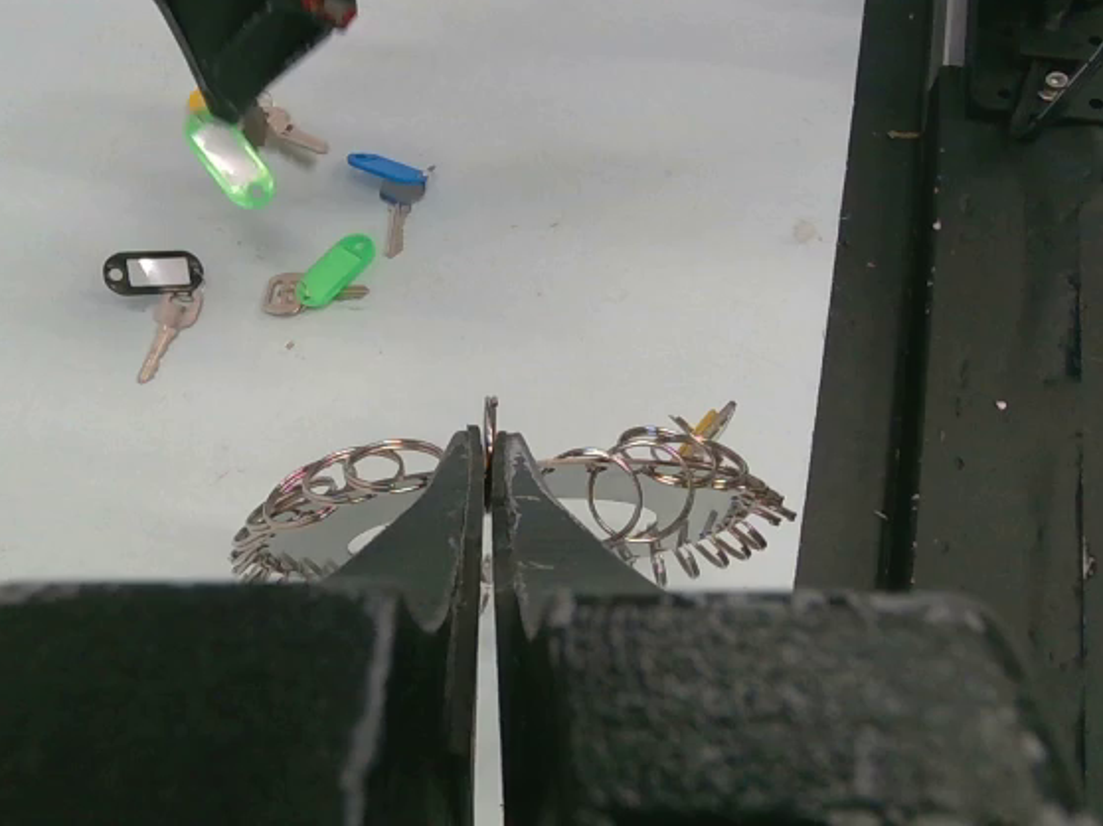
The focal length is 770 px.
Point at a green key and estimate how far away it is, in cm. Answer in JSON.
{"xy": [342, 263], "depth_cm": 39.2}
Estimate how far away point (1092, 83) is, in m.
0.376
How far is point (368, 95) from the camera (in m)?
0.442
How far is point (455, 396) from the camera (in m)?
0.361
